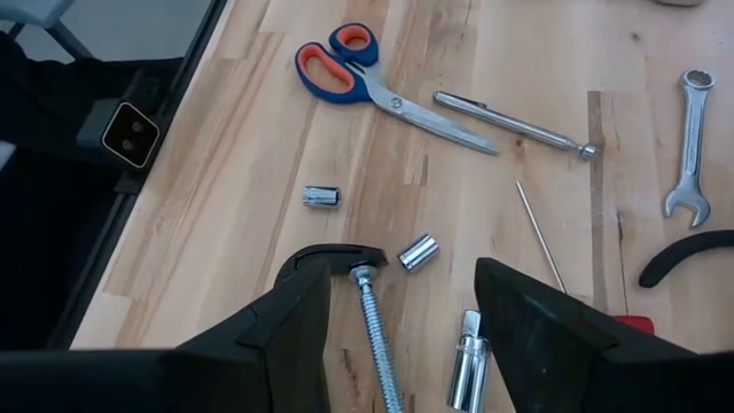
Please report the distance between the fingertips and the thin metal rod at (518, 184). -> About 19.5cm
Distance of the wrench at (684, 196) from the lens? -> About 24.8cm
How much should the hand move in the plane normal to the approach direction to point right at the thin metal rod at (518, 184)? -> 10.0cm to the right, then 2.3cm down
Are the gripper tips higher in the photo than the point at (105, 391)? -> Yes
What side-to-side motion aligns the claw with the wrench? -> 20.3cm to the right
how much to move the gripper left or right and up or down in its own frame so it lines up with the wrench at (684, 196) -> 20.3cm to the right, then 2.4cm down
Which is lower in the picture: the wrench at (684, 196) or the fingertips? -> The fingertips
